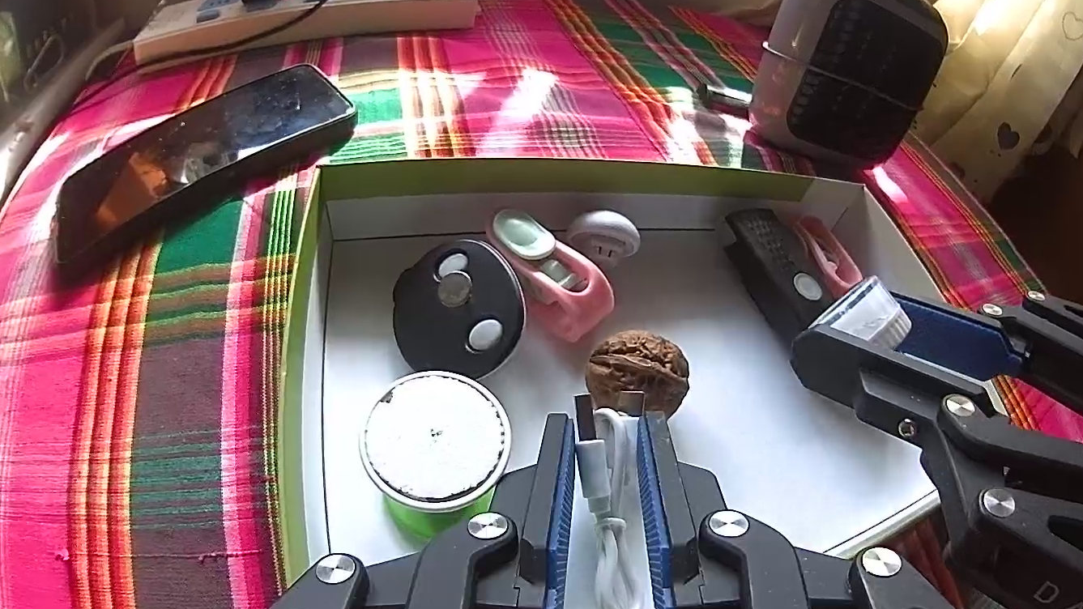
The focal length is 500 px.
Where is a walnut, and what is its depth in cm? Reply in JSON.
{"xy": [638, 362], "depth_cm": 13.9}
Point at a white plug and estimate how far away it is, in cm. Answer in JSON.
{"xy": [603, 232], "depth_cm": 16.9}
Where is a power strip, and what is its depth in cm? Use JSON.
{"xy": [387, 9], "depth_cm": 26.5}
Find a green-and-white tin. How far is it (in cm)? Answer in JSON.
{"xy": [434, 448], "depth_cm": 9.9}
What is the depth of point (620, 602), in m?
0.11
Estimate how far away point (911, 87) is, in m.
0.25
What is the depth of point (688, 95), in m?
0.31
